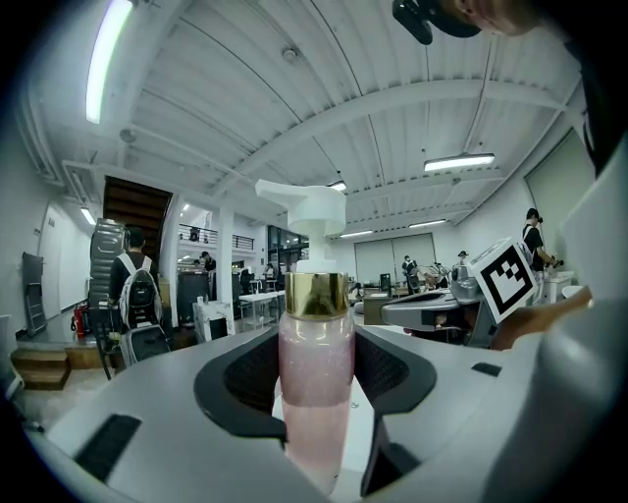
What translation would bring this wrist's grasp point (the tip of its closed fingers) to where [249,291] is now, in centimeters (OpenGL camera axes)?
(-185.5, -106.2, -389.5)

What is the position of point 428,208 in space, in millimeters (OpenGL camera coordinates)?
(3385, 1300, -3657)

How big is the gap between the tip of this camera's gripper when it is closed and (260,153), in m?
2.246

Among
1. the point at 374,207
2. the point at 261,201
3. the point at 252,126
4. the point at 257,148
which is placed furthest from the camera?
the point at 374,207

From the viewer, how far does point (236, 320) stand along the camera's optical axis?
2745 millimetres

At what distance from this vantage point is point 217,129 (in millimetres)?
1276

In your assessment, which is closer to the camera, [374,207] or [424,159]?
[424,159]

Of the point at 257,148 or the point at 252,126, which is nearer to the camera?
the point at 252,126

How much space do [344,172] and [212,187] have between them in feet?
8.165

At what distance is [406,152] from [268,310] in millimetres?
4280

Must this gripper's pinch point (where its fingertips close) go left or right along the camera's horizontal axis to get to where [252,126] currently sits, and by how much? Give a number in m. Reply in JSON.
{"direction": "left", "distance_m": 0.730}

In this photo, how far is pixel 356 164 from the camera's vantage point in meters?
2.164

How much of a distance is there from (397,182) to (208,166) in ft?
11.227

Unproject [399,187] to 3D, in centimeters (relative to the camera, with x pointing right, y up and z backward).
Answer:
(170.8, 130.4, -256.7)

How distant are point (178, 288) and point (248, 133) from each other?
2.671 meters

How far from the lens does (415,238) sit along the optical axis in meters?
4.394

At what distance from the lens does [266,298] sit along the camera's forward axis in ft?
9.737

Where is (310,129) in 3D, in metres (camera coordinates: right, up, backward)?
(-0.036, 1.352, -1.346)

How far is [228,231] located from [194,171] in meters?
1.236

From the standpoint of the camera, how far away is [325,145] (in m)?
1.776

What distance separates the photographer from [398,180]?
251.3 centimetres

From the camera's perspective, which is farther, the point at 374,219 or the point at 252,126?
the point at 374,219

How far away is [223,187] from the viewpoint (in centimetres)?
218.3

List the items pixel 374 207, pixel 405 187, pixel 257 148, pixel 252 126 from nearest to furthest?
pixel 252 126, pixel 257 148, pixel 405 187, pixel 374 207

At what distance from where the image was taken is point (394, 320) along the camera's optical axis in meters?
0.177

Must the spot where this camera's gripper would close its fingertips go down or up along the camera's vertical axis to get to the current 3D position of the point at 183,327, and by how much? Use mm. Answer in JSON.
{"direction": "down", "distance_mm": 1228}

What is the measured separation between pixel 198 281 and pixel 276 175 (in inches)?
93.36
